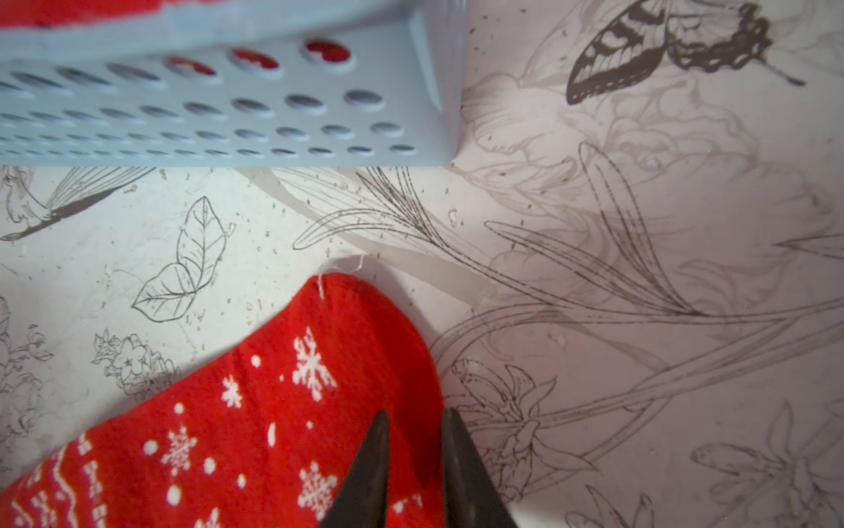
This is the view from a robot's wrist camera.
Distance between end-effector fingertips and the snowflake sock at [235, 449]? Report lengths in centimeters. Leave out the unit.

7.6

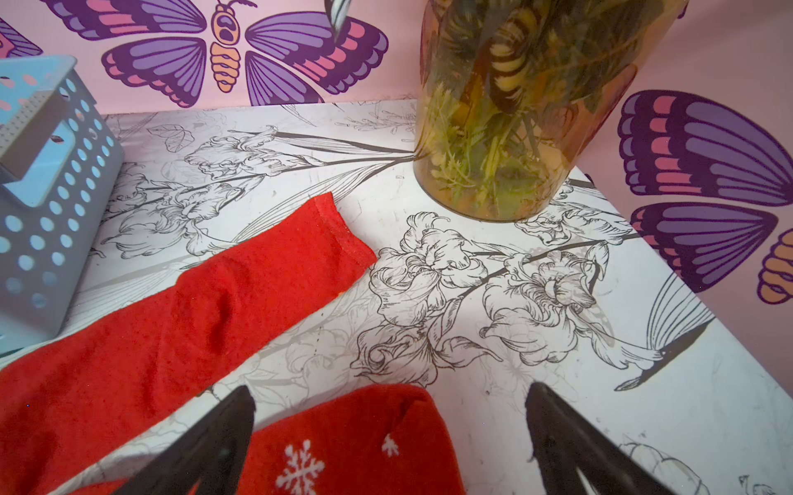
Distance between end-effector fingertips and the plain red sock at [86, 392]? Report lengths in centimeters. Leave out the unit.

17.6

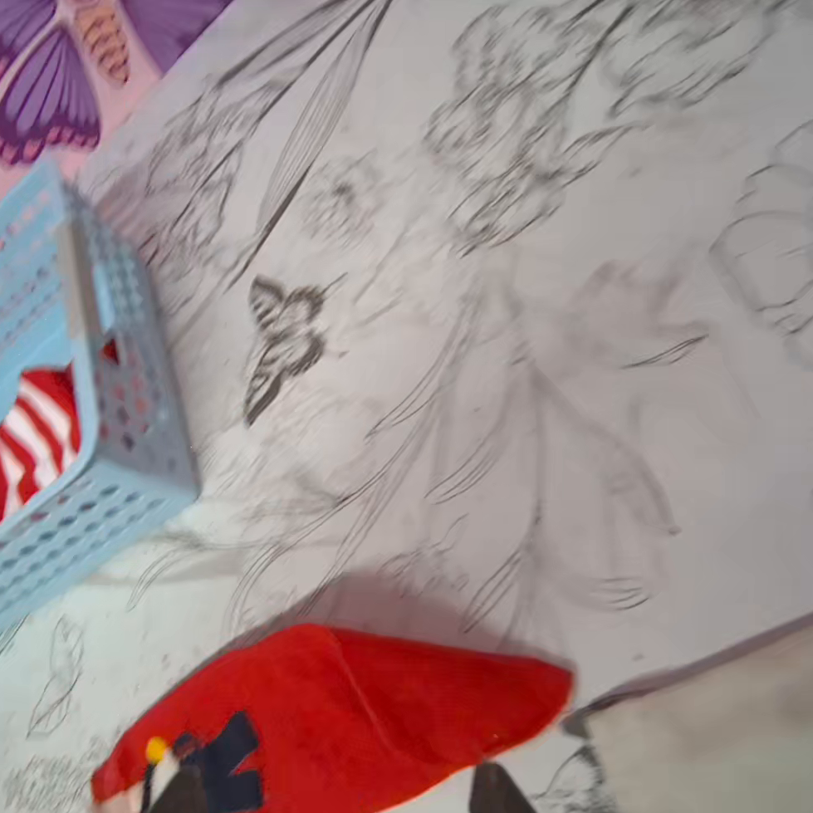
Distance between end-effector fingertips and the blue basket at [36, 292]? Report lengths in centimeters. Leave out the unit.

40.7

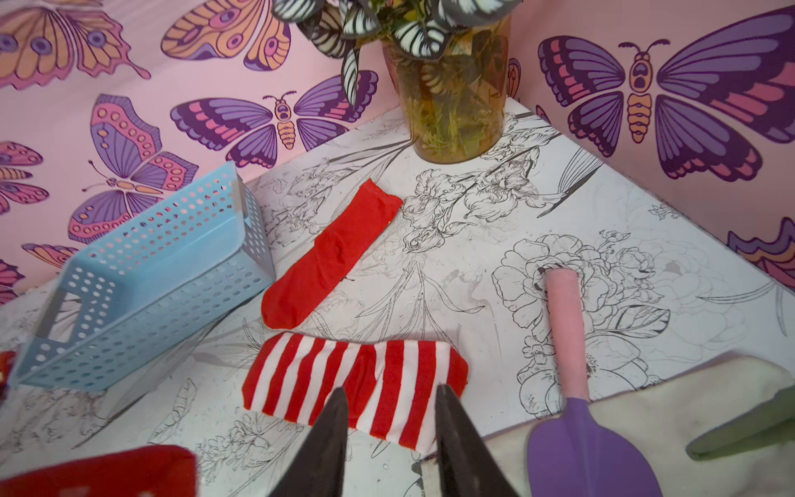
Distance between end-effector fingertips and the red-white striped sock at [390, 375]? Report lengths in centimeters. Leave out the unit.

16.7

